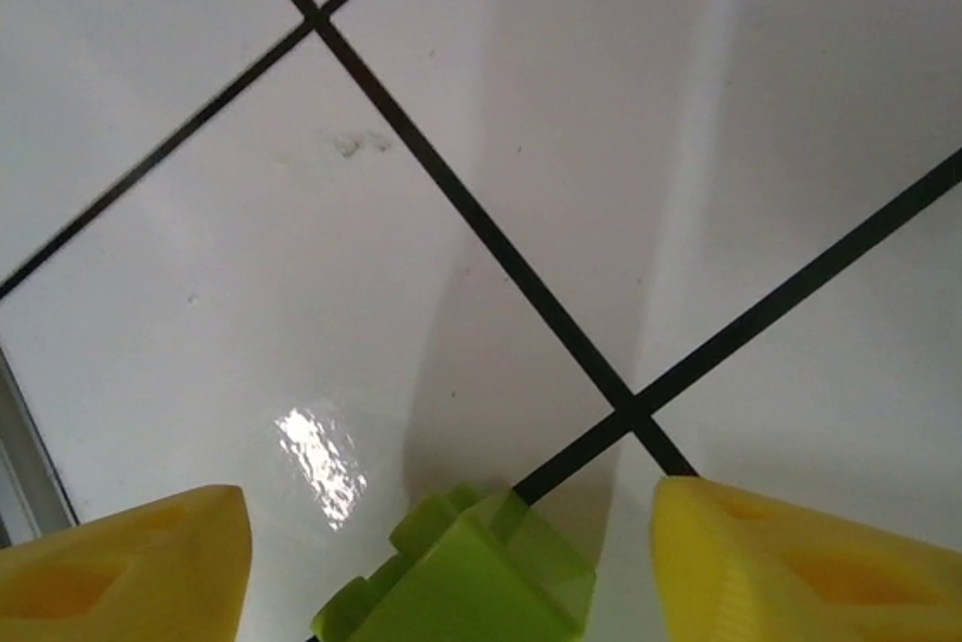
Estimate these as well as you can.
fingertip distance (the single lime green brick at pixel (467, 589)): 13mm
